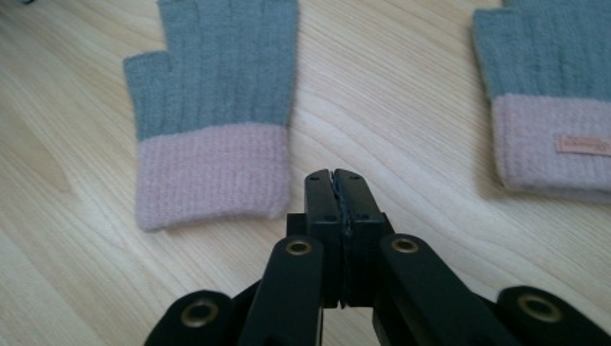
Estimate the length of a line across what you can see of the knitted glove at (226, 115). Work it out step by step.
Physical size ≈ 9.0 cm
Edge pixels: (136, 115), (287, 115)
Size in the image = 287 - 136 = 151 px
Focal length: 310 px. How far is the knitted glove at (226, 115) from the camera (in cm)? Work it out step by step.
Distance = focal length * physical size / size in the image = 310 * 9.0 / 151 = 18.5 cm
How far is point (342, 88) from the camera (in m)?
0.194
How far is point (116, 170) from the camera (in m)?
0.183
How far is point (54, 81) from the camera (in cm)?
20.5
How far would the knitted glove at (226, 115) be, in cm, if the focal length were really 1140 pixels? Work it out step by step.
Distance = focal length * physical size / size in the image = 1140 * 9.0 / 151 = 67.9 cm
